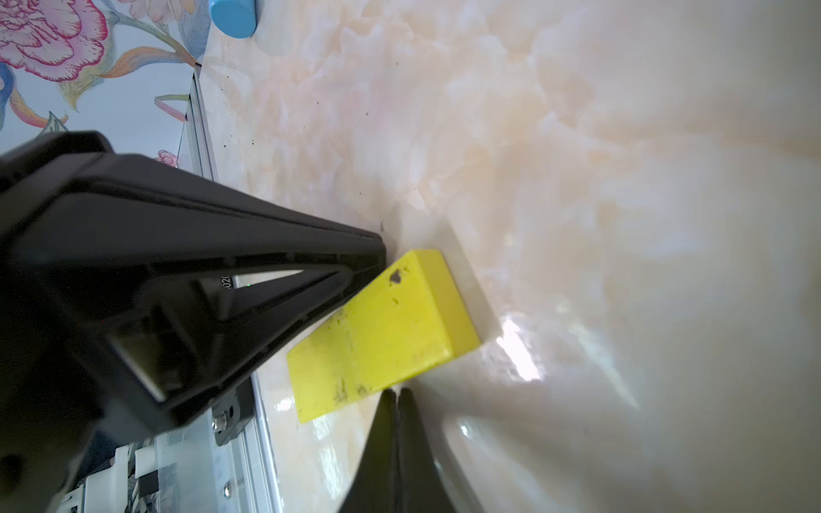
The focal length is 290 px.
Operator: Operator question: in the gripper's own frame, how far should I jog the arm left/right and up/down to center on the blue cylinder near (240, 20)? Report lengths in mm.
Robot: 118 mm left, 133 mm up.
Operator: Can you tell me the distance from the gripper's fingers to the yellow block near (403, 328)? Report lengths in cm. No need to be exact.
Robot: ~4 cm.
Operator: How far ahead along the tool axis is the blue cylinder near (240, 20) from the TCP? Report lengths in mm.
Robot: ~189 mm.
